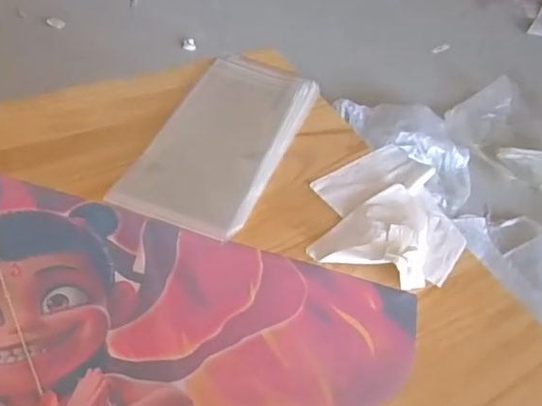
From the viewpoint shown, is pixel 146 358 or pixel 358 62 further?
pixel 358 62

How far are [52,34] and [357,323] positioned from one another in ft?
4.77

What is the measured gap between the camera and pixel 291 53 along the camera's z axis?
1.76 m

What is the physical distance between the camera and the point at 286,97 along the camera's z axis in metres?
0.74

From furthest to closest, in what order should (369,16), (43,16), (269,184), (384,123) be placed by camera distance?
(369,16) → (43,16) → (384,123) → (269,184)

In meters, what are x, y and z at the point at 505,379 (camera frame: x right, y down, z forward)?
(0.227, 0.172, 0.532)

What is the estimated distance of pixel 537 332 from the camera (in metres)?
0.57

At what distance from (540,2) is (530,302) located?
1379mm

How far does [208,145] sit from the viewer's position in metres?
0.65

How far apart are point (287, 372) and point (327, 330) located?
0.06 m

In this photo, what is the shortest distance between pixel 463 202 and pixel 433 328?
875mm

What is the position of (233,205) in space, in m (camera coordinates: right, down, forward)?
(-0.043, 0.003, 0.599)

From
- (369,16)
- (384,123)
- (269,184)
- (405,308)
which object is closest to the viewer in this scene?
(405,308)

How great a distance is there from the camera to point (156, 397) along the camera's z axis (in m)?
0.46

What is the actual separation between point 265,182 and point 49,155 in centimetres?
26.5

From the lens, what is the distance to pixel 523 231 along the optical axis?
1345 mm

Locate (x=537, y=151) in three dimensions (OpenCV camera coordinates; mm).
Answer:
(730, -143, 1505)

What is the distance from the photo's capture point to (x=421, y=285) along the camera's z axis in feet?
1.92

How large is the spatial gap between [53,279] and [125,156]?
19.9cm

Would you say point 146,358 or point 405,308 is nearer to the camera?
point 146,358

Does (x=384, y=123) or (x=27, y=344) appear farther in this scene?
(x=384, y=123)

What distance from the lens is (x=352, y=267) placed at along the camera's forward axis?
58.1 cm

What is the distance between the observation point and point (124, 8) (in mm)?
1767
